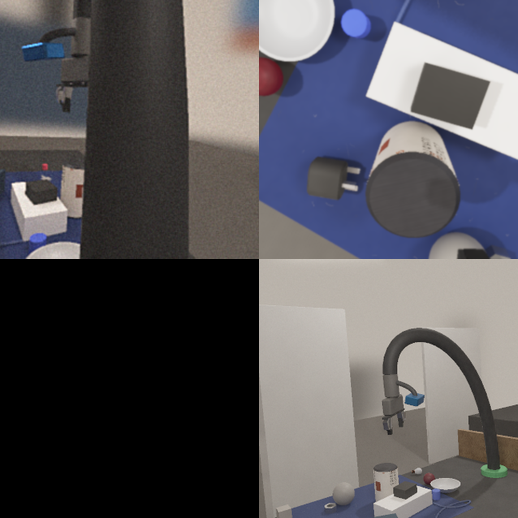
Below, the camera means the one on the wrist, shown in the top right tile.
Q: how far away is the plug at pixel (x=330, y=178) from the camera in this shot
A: 11.6 inches
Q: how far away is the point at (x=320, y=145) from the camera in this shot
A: 12.7 inches
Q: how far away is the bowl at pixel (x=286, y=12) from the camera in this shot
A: 11.2 inches
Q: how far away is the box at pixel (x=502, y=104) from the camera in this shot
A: 9.9 inches
